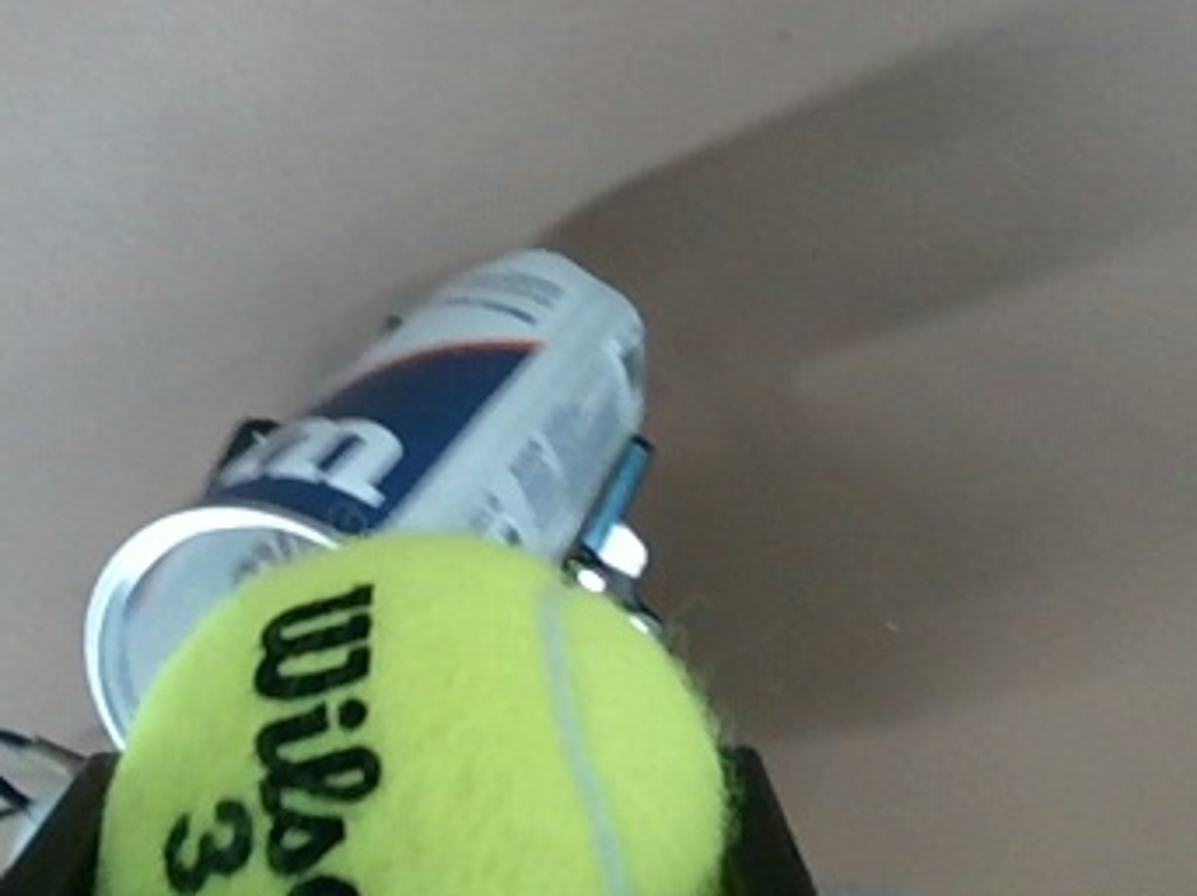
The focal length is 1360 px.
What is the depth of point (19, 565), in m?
0.57
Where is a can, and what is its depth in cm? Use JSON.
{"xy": [484, 418], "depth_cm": 29.0}
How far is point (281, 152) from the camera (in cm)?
46.1
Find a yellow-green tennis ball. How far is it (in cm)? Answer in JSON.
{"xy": [414, 838], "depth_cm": 10.8}
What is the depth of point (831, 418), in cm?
44.7
